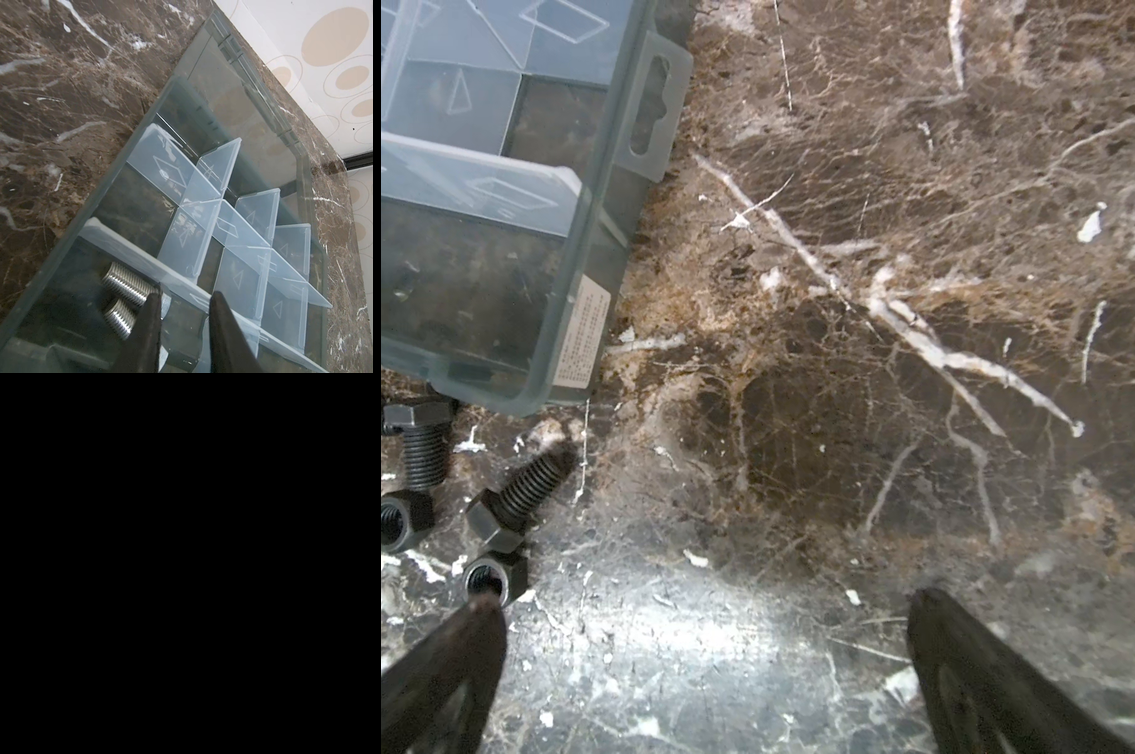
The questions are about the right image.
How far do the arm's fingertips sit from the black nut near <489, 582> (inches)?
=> around 4.6 inches
